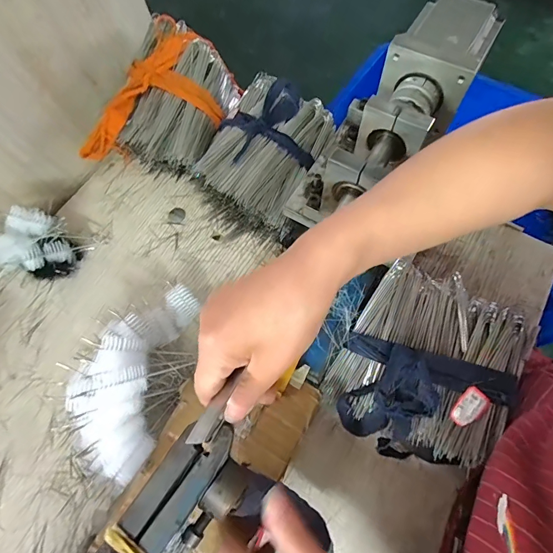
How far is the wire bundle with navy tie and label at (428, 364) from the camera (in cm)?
36.9
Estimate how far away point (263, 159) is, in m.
0.413
